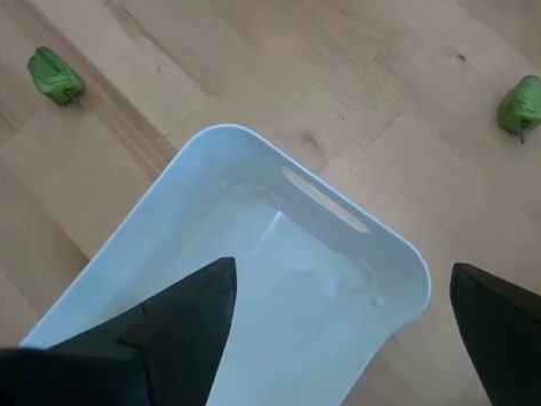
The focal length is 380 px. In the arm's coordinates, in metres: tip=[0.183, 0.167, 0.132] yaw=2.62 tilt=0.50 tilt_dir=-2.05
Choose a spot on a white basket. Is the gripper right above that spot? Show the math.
White basket: at (287, 278)
Going straight down, the gripper lands at: (333, 268)
Gap right in the picture ≈ -0.031 m
Gap up in the picture ≈ -0.006 m
Picture right, in the arm's axes = (cos(yaw), sin(yaw)) = (cos(2.62), sin(2.62)) = (-0.867, 0.498)
Picture up, in the arm's axes = (-sin(yaw), cos(yaw)) = (-0.498, -0.867)
Move = gap right × picture right + gap up × picture up = -0.031 × (-0.867, 0.498) + (-0.006) × (-0.498, -0.867) = (0.030, -0.010) m
Goal = tip + move = (0.183, 0.167) + (0.030, -0.010) = (0.213, 0.157) m
Distance to move = √(0.030² + (-0.010)²) = 0.032 m
Lined up (within 0.02 m)? 0.032 ≥ 0.02, so no
